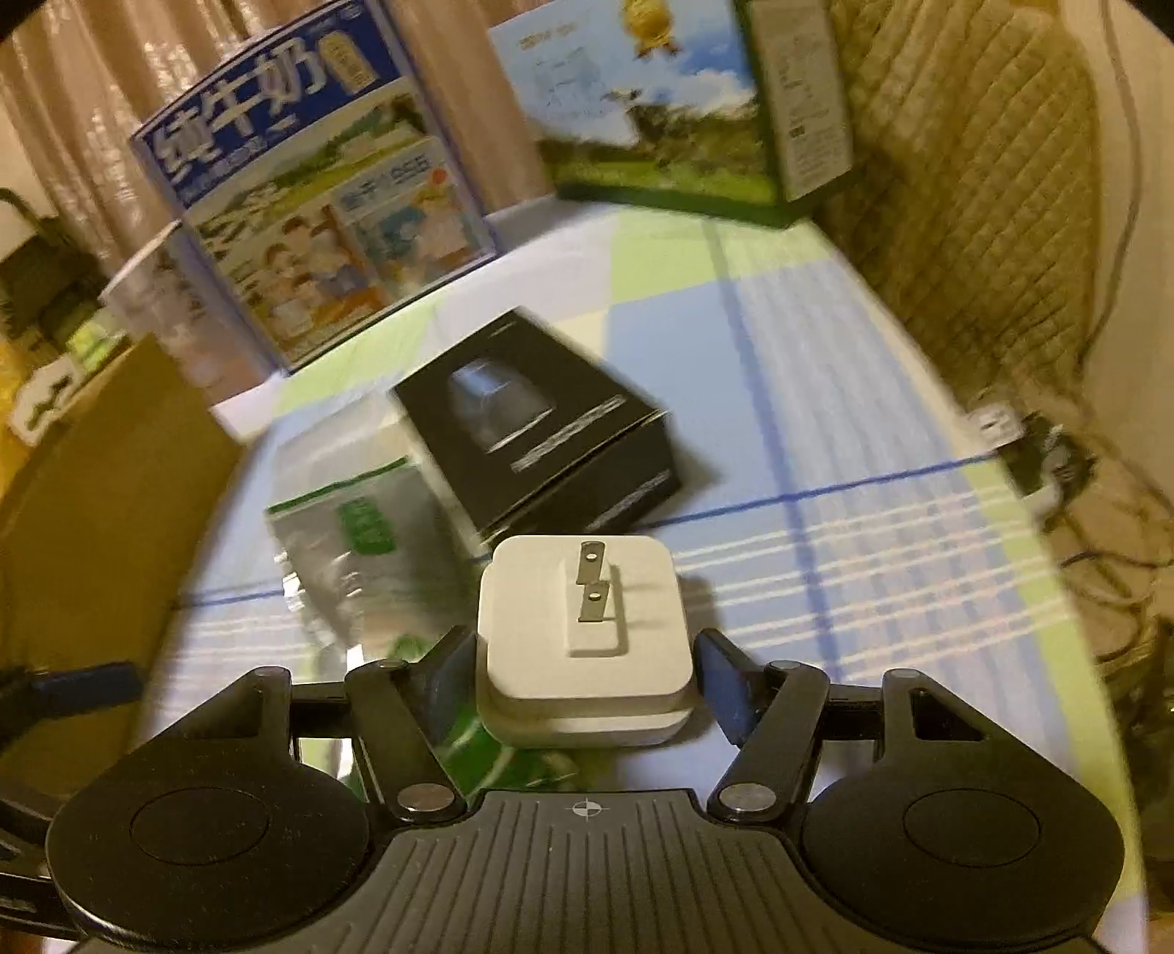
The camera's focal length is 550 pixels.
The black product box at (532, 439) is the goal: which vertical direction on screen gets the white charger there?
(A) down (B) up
(B)
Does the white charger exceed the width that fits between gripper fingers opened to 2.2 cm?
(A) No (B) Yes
(B)
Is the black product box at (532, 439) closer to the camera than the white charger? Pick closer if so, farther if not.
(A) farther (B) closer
(A)
